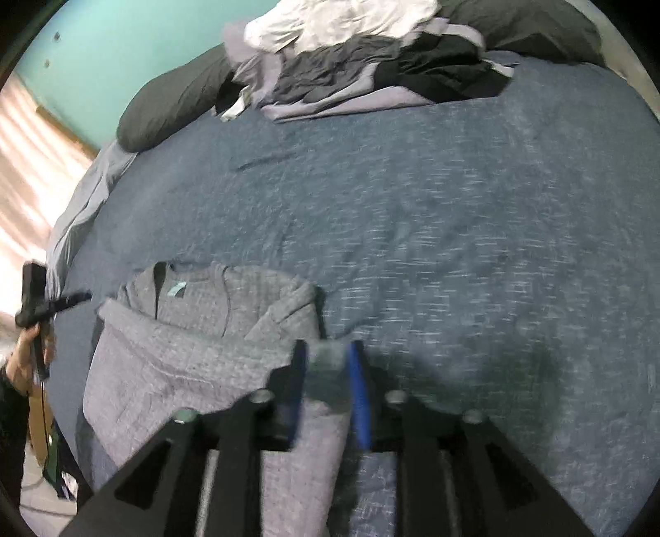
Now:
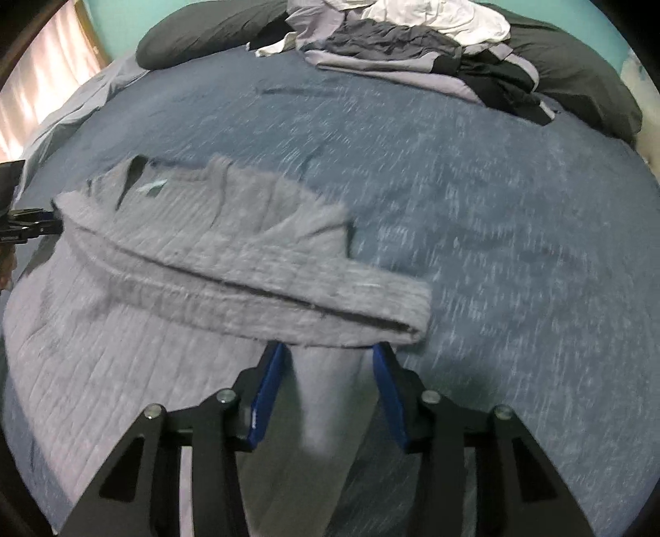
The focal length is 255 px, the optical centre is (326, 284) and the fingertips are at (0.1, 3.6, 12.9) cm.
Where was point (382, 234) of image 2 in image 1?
[344, 297]
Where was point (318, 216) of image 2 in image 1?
[289, 302]
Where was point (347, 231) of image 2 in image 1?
[314, 305]
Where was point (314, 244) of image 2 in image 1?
[290, 324]
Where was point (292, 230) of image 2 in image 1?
[272, 318]
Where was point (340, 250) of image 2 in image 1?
[310, 324]
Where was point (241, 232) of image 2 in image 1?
[247, 321]
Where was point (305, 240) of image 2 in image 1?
[283, 322]
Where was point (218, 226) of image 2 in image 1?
[232, 318]
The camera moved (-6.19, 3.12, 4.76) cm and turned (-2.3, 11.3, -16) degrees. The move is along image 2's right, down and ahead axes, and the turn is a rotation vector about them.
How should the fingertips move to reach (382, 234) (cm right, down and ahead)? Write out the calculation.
Match in image 1: (344, 297)
Lens distortion: small
Corrected for the turn = (344, 297) rotated by (2.3, -11.3, 16) degrees = (291, 284)
Shift in x = 291 − 382 = -91 px
Pixels from centre = 291 − 326 = -35 px
Depth = (focal length × move right − pixels from centre × move ahead) / shift = (255 × (-6.19) − (-35) × 4.76) / (-91) = (-1578.45 − (-166.6)) / (-91) = -1411.85 / (-91) = 15.5 cm
Right of the camera ≈ 3.5 cm
Down from the camera ≈ -3.2 cm
From the fingertips = (right, down, depth) − fingertips = (3.5, -3.2, 15.5) − (0.1, 3.6, 12.9) = (3.4, -6.8, 2.6) cm
Would the fingertips close on that exact spot? no
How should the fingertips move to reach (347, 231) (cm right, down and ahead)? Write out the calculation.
Match in image 1: (314, 305)
Lens distortion: small
Corrected for the turn = (314, 305) rotated by (2.3, -11.3, 16) degrees = (259, 284)
Shift in x = 259 − 347 = -88 px
Pixels from centre = 259 − 326 = -67 px
Depth = (focal length × move right − pixels from centre × move ahead) / shift = (255 × (-6.19) − (-67) × 4.76) / (-88) = (-1578.45 − (-318.92)) / (-88) = -1259.53 / (-88) = 14.3 cm
Right of the camera = (x − centre x) × depth / focal length = (347 − 326) × 14.3 / 255 = 1.2 cm
Down from the camera = (y − centre y) × depth / focal length = (231 − 284) × 14.3 / 255 = -3.0 cm
From the fingertips = (right, down, depth) − fingertips = (1.2, -3.0, 14.3) − (0.1, 3.6, 12.9) = (1.1, -6.6, 1.4) cm
Would the fingertips close on that exact spot? no
